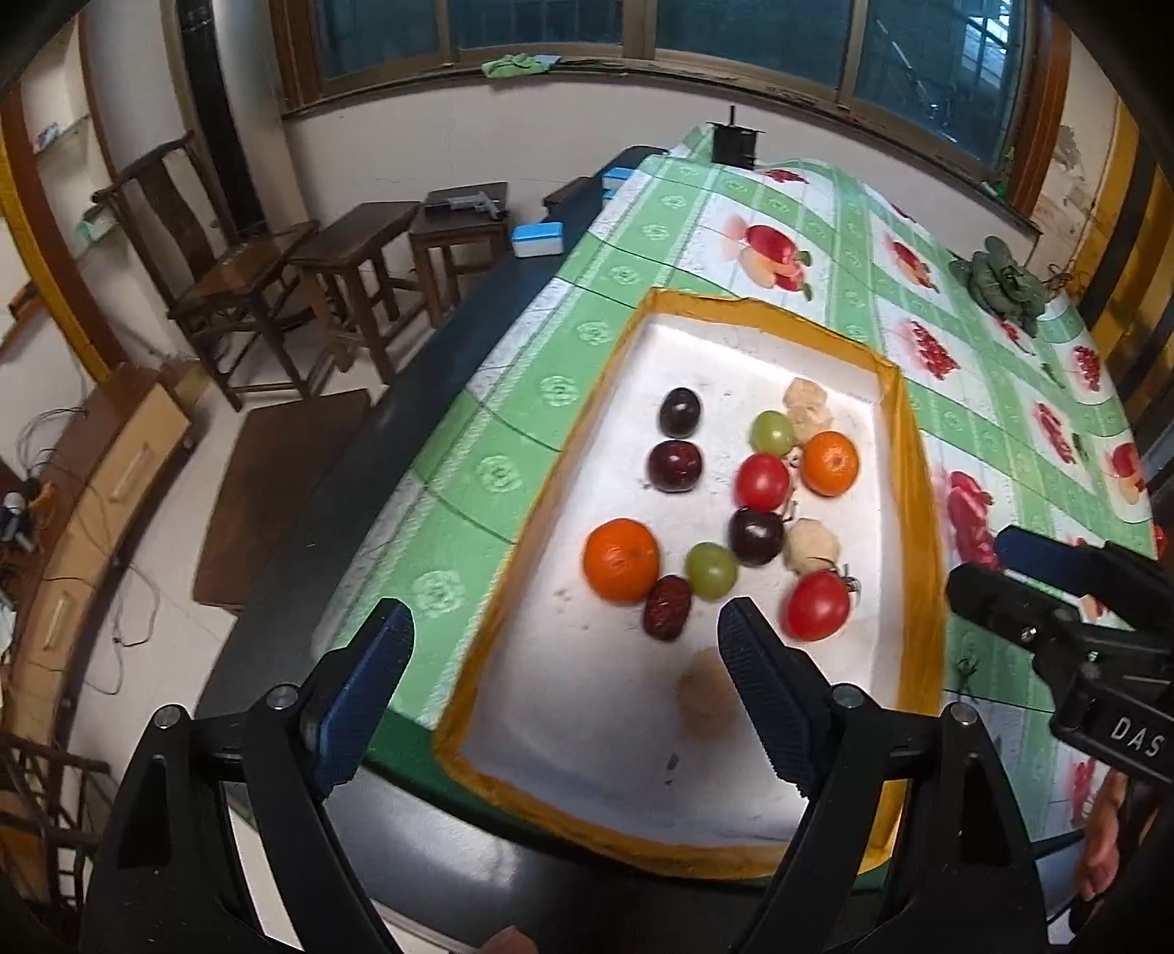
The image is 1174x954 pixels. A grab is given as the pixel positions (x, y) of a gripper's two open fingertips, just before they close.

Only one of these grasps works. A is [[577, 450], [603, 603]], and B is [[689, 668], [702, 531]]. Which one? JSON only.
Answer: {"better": "B", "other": "blocked"}

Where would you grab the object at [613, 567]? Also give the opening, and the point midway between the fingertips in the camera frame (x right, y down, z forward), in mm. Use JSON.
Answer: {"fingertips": [[621, 506], [645, 678]], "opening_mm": 84, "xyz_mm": [31, 47, 197]}

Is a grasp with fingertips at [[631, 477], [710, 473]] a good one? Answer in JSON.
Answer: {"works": true}

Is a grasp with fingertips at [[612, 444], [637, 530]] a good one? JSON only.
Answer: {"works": false, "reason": "misses"}

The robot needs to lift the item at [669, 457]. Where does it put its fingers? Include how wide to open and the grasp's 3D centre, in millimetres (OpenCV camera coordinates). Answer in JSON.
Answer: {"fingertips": [[632, 508], [709, 450]], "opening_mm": 58, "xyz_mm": [56, -2, 230]}

